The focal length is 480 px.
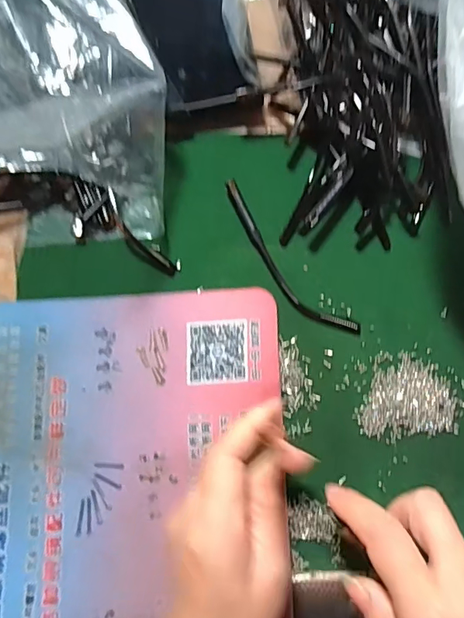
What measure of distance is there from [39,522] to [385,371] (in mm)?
230

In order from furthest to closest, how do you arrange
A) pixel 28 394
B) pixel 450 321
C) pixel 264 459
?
pixel 28 394 → pixel 450 321 → pixel 264 459

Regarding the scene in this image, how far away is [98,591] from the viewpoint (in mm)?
296

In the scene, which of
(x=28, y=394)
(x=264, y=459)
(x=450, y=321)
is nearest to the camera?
(x=264, y=459)

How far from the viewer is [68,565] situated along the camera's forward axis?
302 mm

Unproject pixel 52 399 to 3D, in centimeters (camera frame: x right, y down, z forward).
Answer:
(-11.1, 5.6, 32.3)

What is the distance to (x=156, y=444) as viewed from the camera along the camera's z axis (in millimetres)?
308

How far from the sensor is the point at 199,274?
0.326 meters

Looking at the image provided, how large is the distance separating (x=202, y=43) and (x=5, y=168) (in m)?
0.167

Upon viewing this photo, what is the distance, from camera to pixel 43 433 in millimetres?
319

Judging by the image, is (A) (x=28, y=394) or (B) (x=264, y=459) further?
(A) (x=28, y=394)

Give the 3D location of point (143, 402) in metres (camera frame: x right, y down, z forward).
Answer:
(-0.053, 0.058, 0.314)

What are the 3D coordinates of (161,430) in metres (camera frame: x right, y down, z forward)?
(-0.042, 0.075, 0.308)

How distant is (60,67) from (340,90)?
170 mm

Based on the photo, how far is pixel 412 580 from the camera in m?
0.196

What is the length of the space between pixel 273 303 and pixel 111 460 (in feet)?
0.457

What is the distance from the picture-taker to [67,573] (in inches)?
11.84

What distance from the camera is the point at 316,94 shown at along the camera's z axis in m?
0.312

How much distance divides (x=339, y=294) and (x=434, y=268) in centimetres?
6.6

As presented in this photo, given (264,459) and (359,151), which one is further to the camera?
(359,151)

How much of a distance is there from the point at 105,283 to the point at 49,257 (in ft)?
0.145

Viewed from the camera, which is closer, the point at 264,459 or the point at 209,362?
the point at 264,459

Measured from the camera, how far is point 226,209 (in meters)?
0.329
